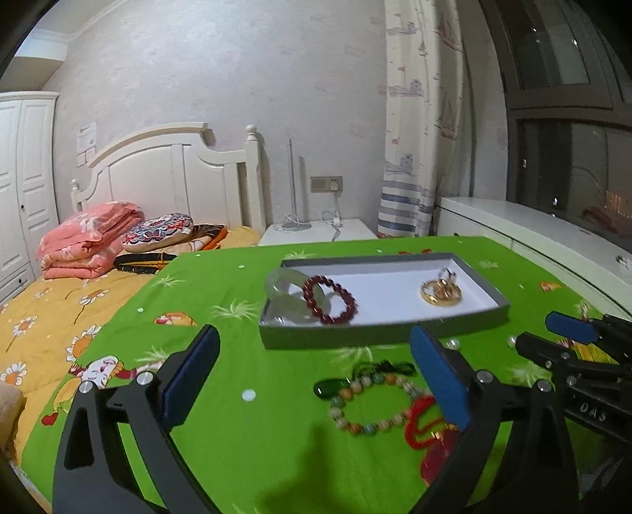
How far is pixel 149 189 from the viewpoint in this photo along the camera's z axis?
1184 mm

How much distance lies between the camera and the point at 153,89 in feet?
3.218

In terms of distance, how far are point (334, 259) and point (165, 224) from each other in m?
0.894

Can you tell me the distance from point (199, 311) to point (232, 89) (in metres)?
1.297

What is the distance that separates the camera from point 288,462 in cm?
12.6

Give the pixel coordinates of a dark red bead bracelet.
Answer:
(331, 301)

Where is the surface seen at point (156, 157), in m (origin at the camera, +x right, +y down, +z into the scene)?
(-0.929, -0.597, 1.112)

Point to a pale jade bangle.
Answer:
(283,291)

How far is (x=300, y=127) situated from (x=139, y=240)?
0.969 metres

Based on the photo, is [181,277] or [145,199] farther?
[145,199]

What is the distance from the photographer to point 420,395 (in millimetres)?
163

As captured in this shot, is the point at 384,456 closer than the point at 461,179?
Yes

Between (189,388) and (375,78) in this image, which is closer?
(189,388)

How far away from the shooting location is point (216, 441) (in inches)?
5.40

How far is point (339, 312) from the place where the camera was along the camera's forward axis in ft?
0.961

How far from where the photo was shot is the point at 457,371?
0.070m

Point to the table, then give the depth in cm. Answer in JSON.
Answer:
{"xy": [245, 455], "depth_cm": 12.9}

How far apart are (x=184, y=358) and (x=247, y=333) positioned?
19.2 centimetres

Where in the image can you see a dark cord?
(393, 367)

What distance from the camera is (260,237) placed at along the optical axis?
1.185 metres

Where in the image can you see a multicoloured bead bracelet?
[373,403]

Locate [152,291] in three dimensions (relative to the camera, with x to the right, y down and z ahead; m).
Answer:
(-0.286, 0.056, 0.356)

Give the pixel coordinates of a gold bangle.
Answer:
(441, 291)
